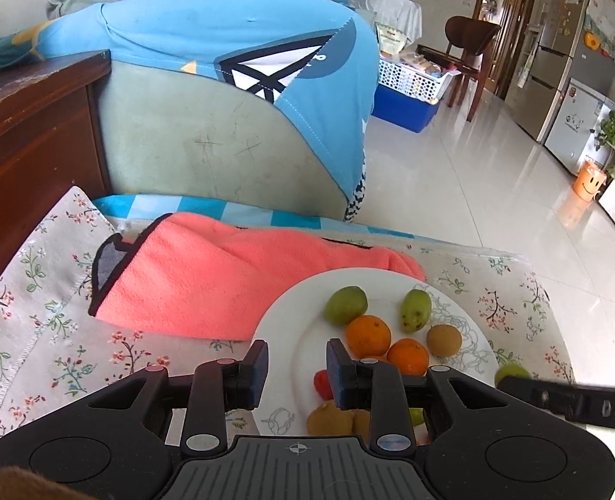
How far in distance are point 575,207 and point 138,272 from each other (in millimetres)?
2204

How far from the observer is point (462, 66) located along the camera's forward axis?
5.769ft

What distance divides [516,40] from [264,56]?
474.4 centimetres

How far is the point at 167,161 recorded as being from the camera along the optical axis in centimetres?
35.9

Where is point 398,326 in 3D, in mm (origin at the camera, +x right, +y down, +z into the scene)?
(77, 64, 263)

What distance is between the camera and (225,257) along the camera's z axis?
0.263m

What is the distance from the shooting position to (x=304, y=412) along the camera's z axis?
0.196 m

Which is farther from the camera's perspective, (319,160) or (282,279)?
(319,160)

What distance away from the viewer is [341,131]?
31.7cm

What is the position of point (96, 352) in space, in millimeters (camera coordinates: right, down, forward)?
(-165, 78, 207)

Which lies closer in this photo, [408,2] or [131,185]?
[131,185]

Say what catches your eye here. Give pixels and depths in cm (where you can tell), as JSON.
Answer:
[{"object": "wooden cabinet", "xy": [15, 142]}, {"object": "pink cloth", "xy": [212, 282], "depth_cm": 24.6}, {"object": "blue pillow", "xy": [233, 46], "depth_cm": 26.5}, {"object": "small red fruit", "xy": [322, 382]}, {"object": "white plate", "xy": [288, 317], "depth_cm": 24.6}]

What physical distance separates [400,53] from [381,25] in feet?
0.603

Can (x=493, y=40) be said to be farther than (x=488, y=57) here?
No

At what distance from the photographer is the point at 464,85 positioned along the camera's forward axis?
7.503ft

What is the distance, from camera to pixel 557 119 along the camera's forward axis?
203.0cm

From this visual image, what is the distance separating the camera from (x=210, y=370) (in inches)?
3.64

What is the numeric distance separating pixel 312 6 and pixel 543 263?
1.166m
